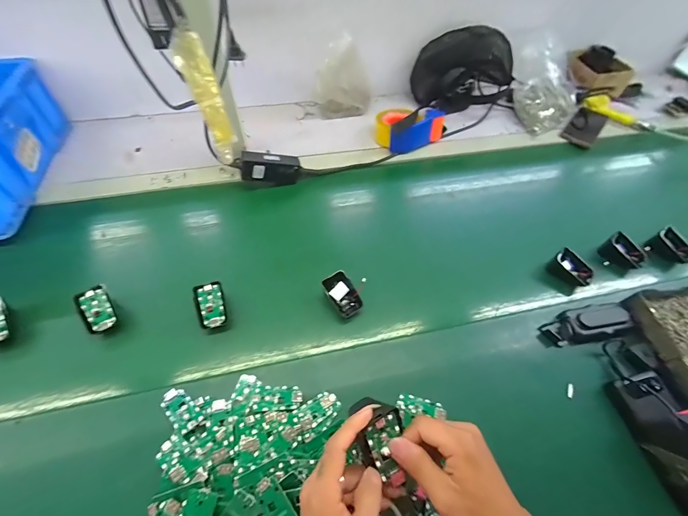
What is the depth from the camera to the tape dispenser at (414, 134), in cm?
74.4
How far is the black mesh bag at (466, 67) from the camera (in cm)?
81.6
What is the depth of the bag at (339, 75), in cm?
77.4
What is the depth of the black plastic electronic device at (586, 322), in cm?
49.3
